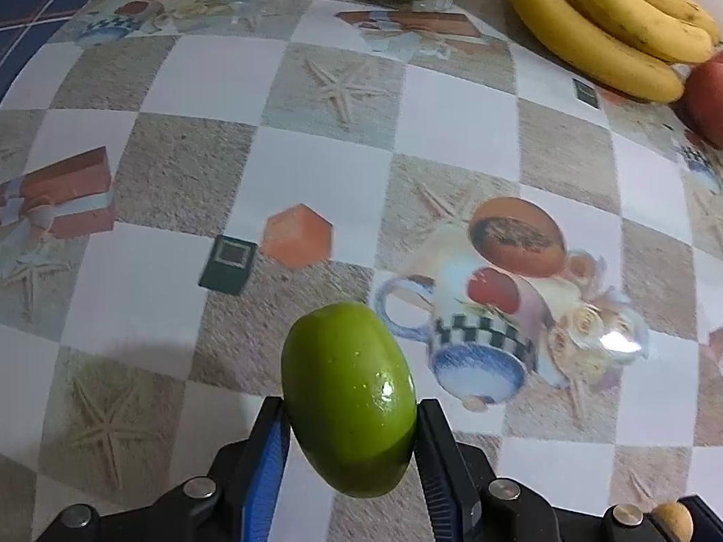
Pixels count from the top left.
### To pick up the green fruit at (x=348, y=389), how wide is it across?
My estimate is 3.4 centimetres.

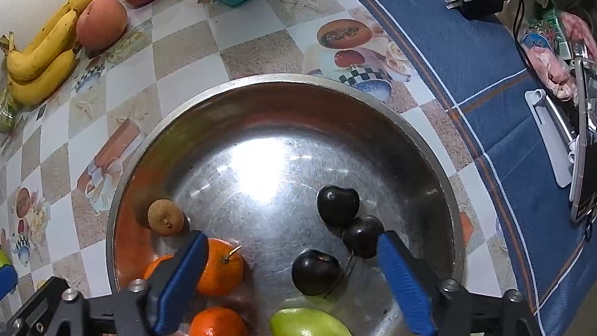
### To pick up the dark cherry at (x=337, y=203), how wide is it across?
My estimate is 2.5 centimetres.

